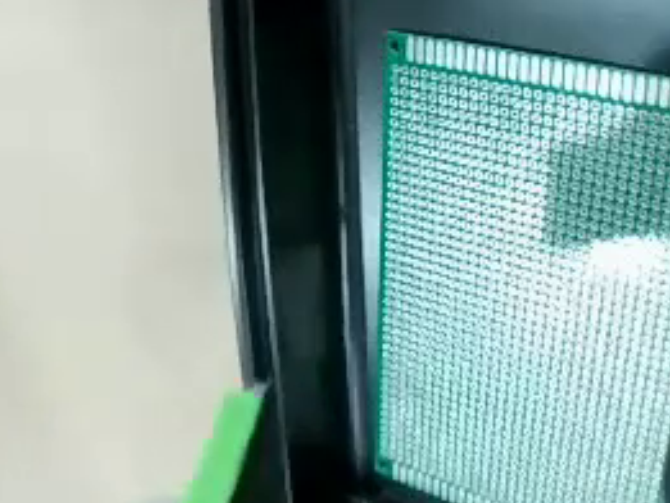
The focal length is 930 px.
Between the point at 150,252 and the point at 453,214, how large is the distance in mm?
112

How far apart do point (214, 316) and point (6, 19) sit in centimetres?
12.5

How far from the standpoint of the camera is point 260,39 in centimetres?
19.5

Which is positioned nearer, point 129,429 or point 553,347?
point 553,347

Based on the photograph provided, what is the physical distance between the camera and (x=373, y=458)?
0.25 meters

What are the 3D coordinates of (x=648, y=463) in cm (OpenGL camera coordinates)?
(7.0, -4.9, -19.6)

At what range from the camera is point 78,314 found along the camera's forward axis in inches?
12.54

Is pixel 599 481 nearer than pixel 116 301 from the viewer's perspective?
Yes

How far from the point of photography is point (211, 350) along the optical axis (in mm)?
277

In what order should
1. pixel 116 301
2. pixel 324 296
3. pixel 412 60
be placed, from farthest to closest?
pixel 116 301 > pixel 324 296 > pixel 412 60

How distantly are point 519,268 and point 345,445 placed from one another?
77 millimetres

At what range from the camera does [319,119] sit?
0.698 feet

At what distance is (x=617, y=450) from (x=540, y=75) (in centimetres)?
8.7

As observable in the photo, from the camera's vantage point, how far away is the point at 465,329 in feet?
0.71

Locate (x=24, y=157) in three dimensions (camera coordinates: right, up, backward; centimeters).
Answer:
(-11.0, 3.1, -31.0)

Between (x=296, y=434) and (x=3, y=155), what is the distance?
16.1 centimetres

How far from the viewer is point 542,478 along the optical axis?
21.6 cm

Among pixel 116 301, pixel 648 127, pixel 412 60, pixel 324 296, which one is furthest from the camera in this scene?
pixel 116 301

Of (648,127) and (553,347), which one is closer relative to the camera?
(648,127)

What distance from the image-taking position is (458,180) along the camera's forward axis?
0.20m

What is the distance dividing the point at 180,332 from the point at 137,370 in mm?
33

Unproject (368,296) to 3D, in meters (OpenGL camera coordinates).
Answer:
(0.008, -0.011, -0.230)

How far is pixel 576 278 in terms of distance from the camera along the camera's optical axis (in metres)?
0.19
